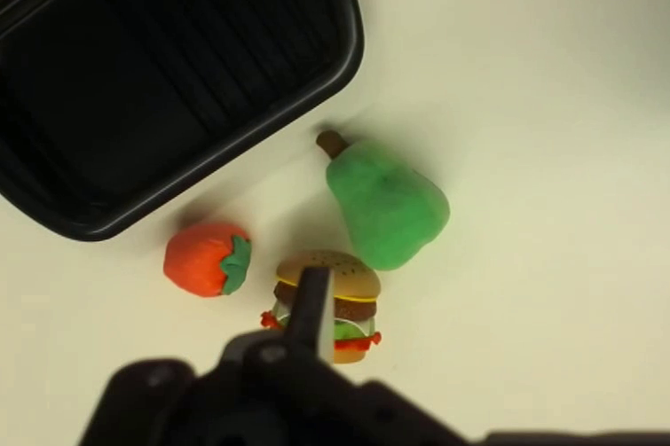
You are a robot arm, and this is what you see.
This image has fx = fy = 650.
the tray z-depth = 40.0 centimeters.
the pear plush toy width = 5.2 centimeters.
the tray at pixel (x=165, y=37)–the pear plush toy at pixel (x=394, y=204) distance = 17.6 centimeters.
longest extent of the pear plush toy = 7.5 centimeters.
